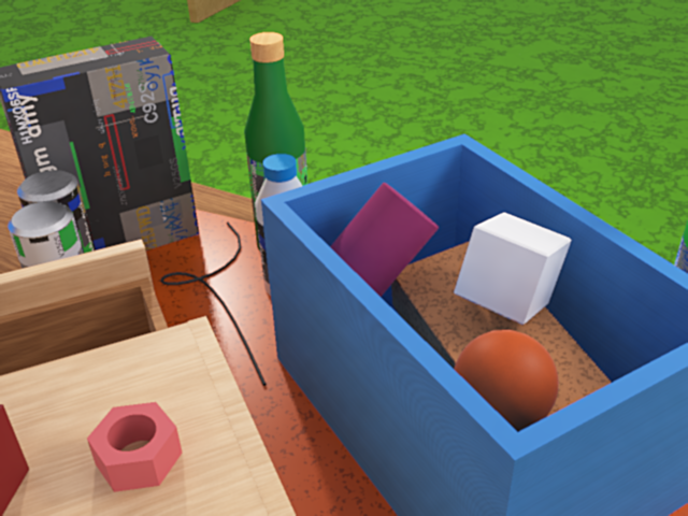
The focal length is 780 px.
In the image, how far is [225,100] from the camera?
2585 mm

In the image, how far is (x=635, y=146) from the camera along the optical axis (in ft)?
7.42

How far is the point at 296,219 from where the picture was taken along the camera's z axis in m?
0.59

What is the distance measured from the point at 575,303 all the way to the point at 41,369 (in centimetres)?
39.2

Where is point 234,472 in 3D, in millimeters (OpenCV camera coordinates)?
(-55, 109, 395)

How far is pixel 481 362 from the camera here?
1.576 ft

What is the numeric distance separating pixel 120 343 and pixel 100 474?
9.9cm

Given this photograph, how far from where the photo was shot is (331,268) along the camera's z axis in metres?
0.54

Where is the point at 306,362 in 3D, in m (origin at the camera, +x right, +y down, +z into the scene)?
(-0.031, 0.086, 0.641)

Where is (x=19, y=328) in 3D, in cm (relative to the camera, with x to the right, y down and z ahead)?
(-23.5, 5.1, 56.6)

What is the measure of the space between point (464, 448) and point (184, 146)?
48.9 centimetres

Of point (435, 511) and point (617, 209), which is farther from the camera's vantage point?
point (617, 209)

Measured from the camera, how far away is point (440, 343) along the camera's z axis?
57.5 centimetres

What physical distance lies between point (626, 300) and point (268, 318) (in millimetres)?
339

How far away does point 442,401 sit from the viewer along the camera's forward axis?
1.478 feet

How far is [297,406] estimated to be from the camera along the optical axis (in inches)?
26.07

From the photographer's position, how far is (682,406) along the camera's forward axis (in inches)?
18.83

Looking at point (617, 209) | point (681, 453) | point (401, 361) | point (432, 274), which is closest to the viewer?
point (401, 361)

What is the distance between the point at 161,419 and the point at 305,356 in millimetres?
249

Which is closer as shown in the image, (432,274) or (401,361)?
(401,361)

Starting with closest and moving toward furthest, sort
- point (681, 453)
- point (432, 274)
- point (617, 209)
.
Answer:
point (681, 453), point (432, 274), point (617, 209)

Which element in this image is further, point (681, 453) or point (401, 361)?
point (681, 453)

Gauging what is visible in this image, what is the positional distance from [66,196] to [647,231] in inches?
61.78
